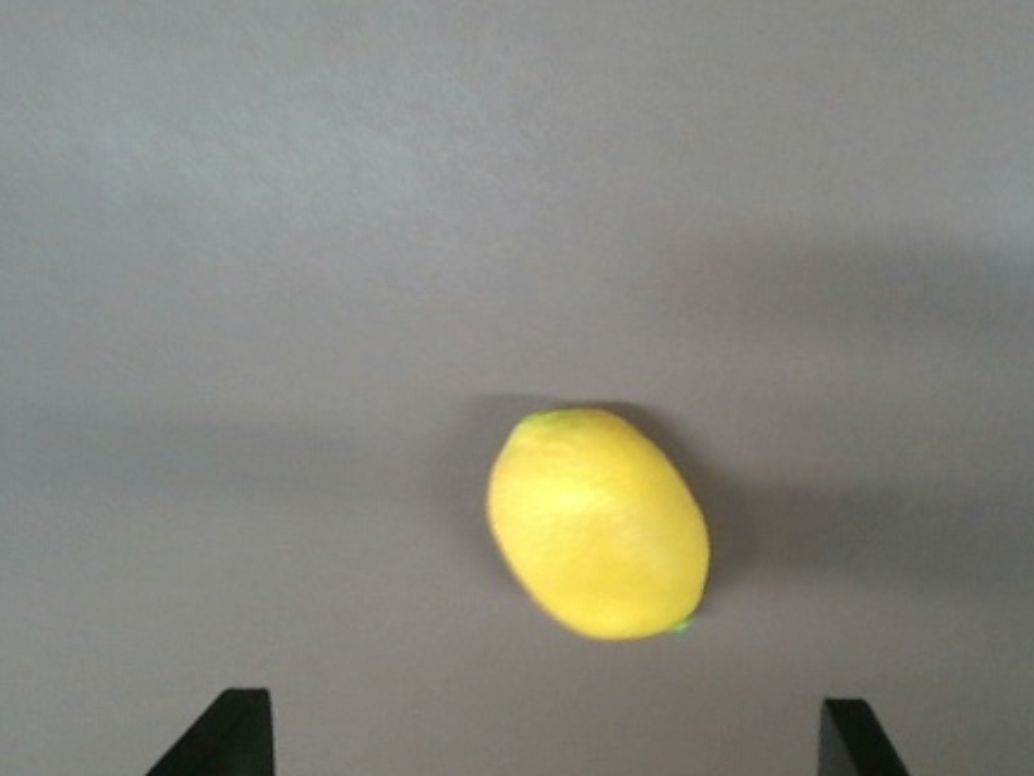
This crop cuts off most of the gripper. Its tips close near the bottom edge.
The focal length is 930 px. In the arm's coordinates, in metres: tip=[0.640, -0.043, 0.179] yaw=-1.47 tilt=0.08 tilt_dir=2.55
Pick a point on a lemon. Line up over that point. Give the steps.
Lemon: pixel (599, 523)
Where the gripper would land: (594, 525)
Gap right in the image: about 0.002 m
Gap up in the image: about 0.001 m
Image right, in the arm's axes = (cos(yaw), sin(yaw)) = (cos(-1.47), sin(-1.47)) = (0.101, -0.995)
Image up, in the arm's axes = (-sin(yaw), cos(yaw)) = (0.995, 0.101)
Move = gap right * image right + gap up * image up = 0.002 * (0.101, -0.995) + 0.001 * (0.995, 0.101) = (0.001, -0.002) m
Target = tip + move = (0.640, -0.043) + (0.001, -0.002) = (0.641, -0.045) m
Distance to move = sqrt(0.001^2 + (-0.002)^2) = 0.002 m
Already lined up (within 0.02 m)? 0.002 < 0.02, so yes
